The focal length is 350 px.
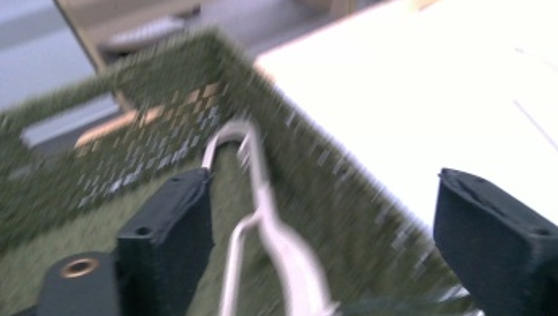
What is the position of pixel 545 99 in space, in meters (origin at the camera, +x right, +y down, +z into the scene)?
(0.277, -0.060, 0.357)

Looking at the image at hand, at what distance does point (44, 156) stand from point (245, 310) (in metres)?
0.20

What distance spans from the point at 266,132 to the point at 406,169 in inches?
5.36

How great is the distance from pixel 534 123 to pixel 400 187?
0.516 ft

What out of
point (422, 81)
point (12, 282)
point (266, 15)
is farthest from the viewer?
point (266, 15)

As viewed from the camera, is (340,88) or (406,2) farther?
(406,2)

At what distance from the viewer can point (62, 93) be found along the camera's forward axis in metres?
0.27

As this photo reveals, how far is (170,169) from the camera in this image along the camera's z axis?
358 millimetres

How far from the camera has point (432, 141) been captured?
0.34 m

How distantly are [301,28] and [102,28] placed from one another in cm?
92.1

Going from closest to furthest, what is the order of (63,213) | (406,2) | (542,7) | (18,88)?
1. (63,213)
2. (542,7)
3. (406,2)
4. (18,88)

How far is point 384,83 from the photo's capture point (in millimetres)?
412

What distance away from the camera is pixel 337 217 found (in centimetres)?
23.2

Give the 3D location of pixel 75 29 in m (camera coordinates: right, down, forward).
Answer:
(-0.681, -0.427, 1.200)

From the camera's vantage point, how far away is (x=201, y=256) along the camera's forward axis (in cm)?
9.0

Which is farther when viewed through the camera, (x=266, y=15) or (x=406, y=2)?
(x=266, y=15)

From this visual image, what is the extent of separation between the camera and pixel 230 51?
27.9cm

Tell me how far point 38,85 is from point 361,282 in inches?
53.35

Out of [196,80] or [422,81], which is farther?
[422,81]

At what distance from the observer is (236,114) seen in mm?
341

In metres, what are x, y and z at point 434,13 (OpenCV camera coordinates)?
(0.226, -0.209, 0.511)

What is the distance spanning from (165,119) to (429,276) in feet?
0.85

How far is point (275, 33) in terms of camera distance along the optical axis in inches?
70.36
